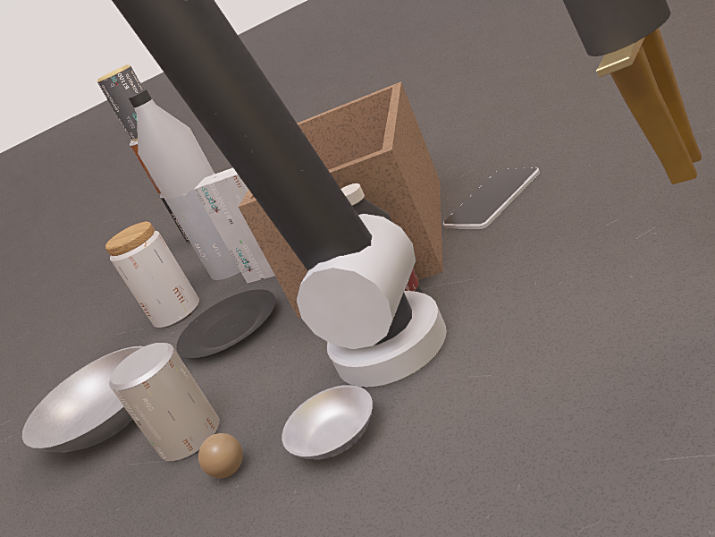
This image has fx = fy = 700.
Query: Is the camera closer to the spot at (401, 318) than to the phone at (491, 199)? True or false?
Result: true
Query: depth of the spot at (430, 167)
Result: 105.7 cm
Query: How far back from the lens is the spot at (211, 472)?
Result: 66.7 cm
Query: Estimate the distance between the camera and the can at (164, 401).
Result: 70.9 cm
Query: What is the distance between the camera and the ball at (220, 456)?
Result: 66.3 cm
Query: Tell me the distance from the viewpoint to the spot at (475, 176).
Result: 107.2 cm
